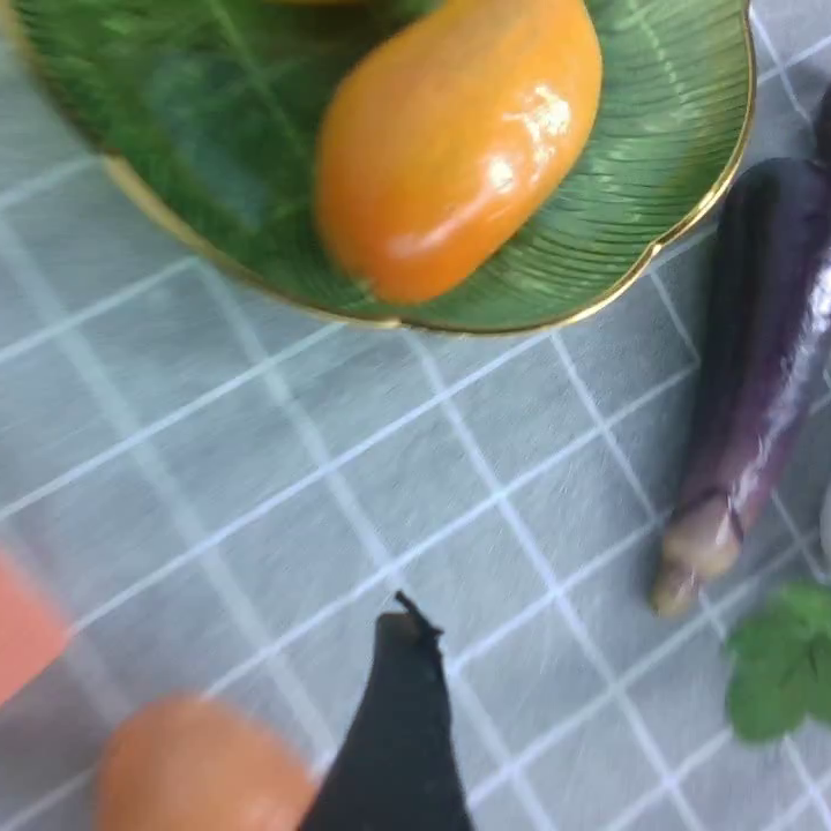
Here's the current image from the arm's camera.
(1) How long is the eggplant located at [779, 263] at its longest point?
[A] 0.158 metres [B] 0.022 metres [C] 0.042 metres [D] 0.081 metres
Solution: [A]
